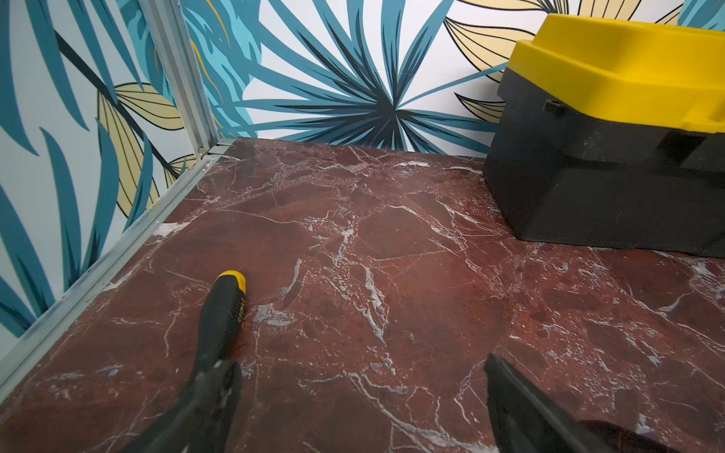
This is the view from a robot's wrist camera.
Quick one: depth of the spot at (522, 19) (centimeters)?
33.9 centimeters.
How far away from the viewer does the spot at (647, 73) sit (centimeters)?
17.1 centimeters.
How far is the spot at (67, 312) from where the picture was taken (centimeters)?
19.5 centimeters.
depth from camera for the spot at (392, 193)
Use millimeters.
331 millimeters.
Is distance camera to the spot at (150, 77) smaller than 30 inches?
Yes.
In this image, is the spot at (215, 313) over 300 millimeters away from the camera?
No.
